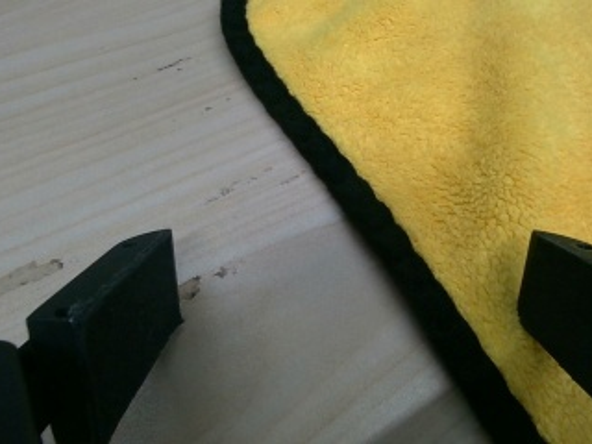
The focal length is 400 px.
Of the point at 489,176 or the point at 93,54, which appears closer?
the point at 489,176

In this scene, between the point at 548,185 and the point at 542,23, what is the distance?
81mm

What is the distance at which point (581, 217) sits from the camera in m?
0.113

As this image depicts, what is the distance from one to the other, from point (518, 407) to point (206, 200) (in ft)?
0.314

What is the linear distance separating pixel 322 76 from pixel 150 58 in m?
0.063

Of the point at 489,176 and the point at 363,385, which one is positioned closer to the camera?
the point at 363,385

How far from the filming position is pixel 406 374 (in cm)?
9.4

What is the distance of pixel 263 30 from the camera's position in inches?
6.07

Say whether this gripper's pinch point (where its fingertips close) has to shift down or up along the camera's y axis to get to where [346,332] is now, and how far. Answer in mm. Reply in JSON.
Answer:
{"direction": "down", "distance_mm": 20}

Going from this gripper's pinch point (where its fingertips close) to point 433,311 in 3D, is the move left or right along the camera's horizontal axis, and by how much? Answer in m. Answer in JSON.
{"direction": "right", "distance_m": 0.021}

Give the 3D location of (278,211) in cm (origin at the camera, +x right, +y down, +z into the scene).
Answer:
(-0.5, -0.3, 11.6)

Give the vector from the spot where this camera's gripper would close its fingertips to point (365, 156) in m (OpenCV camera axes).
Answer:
(0.007, -0.028, 0.012)

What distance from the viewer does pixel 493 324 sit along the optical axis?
99 millimetres

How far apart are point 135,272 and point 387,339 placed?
6.0cm

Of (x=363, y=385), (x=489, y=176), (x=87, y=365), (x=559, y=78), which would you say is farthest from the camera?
(x=559, y=78)

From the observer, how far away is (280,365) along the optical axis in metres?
0.096

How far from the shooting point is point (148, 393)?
0.306 feet

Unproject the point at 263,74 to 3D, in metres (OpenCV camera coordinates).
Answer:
(-0.011, -0.052, 0.141)

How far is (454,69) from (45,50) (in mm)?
150

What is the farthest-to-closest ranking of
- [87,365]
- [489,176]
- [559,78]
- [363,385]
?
[559,78], [489,176], [363,385], [87,365]

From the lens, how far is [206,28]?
156 millimetres

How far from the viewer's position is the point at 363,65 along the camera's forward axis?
0.144m

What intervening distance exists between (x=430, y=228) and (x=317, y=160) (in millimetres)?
40

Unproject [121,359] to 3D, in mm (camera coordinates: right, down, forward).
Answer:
(-30, 24, 70)

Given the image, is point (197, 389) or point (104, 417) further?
point (197, 389)

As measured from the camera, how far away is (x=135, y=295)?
0.243 feet

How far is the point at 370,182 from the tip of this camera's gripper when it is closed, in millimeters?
22
